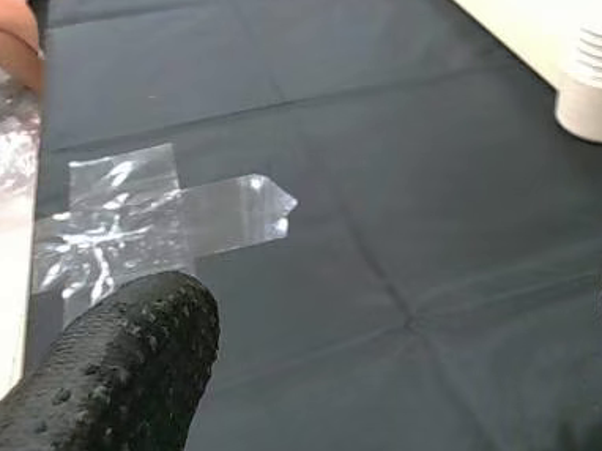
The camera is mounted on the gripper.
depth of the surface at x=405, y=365 8.4 inches.
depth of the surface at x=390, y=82 14.3 inches.
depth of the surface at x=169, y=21 18.5 inches.
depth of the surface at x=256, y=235 10.8 inches.
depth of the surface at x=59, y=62 17.1 inches.
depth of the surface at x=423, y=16 16.9 inches.
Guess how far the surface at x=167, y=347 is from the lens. 3.3 inches.
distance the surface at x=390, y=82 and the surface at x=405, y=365 7.8 inches.
